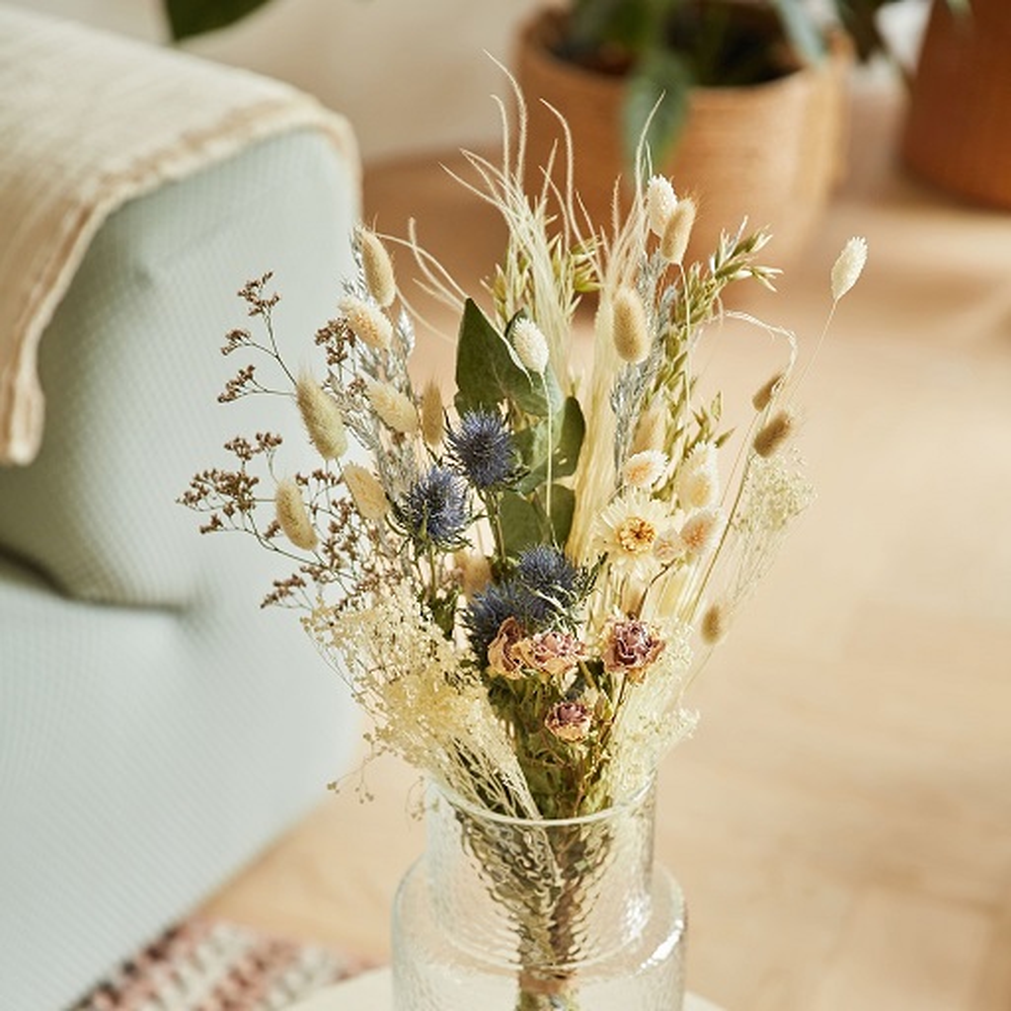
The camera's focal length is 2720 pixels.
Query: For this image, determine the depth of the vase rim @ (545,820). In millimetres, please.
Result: Roughly 1300 millimetres
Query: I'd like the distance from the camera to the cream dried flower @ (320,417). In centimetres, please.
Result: Roughly 122.0 centimetres
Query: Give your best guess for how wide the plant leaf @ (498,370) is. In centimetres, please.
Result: Roughly 3.6 centimetres
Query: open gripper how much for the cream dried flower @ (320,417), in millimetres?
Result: Roughly 17 millimetres
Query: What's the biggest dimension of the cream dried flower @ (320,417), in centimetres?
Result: Roughly 4.1 centimetres
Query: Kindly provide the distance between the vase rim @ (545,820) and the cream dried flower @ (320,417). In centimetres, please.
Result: Roughly 23.0 centimetres
